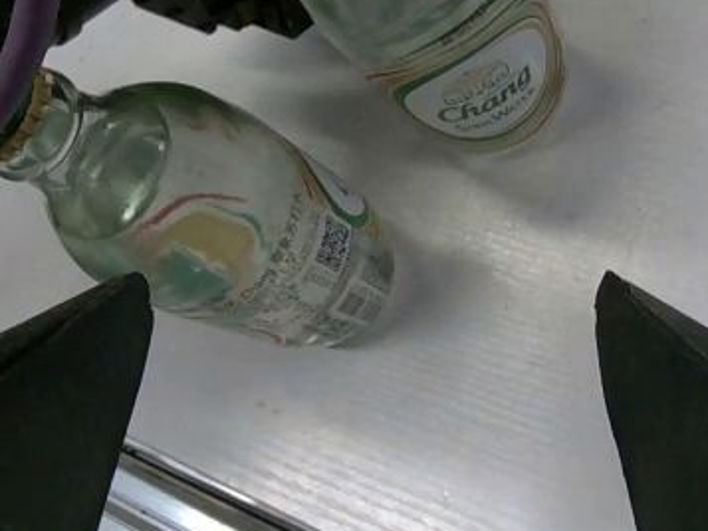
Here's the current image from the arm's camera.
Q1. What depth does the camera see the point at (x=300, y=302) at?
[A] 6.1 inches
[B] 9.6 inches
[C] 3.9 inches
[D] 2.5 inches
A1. B

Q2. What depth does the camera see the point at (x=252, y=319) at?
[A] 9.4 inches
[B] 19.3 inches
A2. A

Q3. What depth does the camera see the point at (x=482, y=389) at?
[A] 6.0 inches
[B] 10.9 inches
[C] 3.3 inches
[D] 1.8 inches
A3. B

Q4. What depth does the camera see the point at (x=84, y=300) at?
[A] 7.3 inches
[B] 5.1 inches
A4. B

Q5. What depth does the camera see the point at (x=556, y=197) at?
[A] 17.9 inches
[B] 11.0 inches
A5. B

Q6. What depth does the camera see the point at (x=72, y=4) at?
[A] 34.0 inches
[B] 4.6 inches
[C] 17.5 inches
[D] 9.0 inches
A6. D

